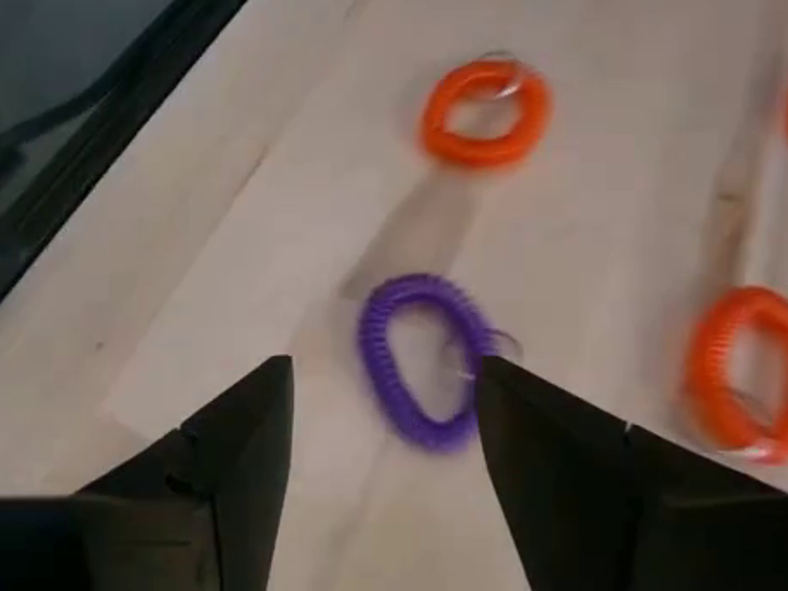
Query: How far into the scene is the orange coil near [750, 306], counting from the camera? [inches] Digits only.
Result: 7.2
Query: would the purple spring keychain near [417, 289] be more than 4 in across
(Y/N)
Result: N
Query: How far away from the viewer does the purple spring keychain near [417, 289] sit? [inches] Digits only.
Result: 7.5
